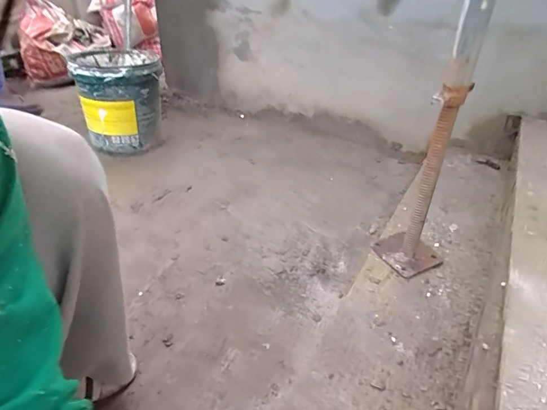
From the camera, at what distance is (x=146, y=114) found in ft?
4.222

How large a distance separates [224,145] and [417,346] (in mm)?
1074

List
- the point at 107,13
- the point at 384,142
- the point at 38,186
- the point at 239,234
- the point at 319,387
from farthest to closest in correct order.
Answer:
the point at 107,13 → the point at 384,142 → the point at 239,234 → the point at 319,387 → the point at 38,186

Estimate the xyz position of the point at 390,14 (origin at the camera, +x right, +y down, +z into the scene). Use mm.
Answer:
(336, -549, 1053)

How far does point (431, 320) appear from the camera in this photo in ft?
2.164

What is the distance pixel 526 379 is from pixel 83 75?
1.309 meters

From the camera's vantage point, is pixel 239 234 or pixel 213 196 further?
pixel 213 196

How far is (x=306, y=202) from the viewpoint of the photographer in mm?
1145

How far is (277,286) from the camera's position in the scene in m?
0.816

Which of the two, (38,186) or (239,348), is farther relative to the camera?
(239,348)

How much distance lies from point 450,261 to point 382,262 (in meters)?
0.156

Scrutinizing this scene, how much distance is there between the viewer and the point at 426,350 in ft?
1.990

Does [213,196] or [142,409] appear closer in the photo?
[142,409]

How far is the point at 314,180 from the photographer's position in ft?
4.361

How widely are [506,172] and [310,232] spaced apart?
26.56 inches

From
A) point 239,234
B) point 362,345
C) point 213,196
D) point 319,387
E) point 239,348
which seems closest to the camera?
point 319,387

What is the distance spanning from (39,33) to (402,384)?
2.088 m

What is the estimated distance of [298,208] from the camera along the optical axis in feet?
3.612

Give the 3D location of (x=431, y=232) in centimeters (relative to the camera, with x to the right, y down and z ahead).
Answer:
(38.4, 6.8, 89.2)

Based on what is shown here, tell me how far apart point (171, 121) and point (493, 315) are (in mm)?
1503

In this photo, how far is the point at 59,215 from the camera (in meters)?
0.307

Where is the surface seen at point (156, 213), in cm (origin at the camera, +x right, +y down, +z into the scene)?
(-33.5, 2.5, 104.7)

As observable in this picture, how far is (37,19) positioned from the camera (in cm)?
177.0
